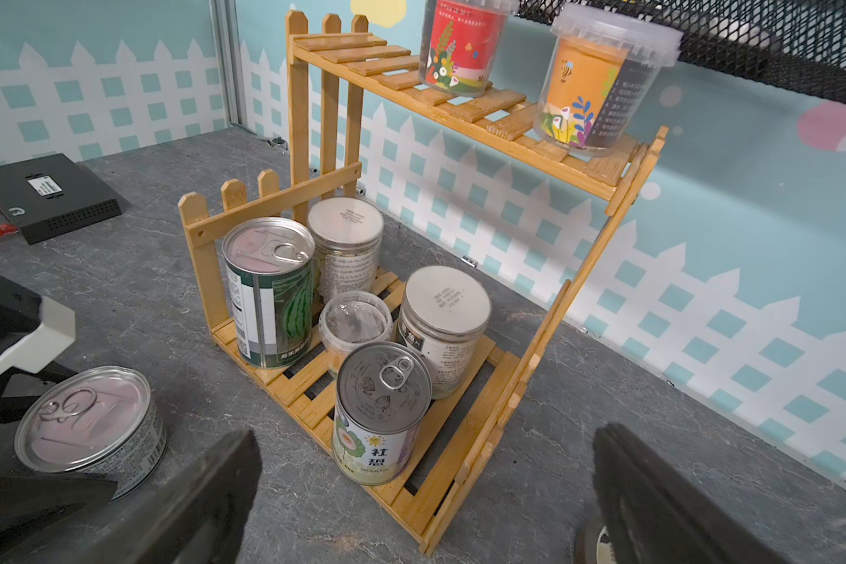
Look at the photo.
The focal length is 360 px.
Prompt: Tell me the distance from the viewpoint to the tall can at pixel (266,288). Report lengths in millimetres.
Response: 297

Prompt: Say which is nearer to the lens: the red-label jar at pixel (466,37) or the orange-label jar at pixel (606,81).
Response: orange-label jar

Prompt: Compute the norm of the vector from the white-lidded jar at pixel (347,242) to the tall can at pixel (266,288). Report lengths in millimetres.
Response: 101

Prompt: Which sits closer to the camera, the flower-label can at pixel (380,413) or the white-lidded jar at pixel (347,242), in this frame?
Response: flower-label can

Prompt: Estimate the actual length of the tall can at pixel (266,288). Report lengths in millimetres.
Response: 139

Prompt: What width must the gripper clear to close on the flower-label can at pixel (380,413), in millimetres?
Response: 66

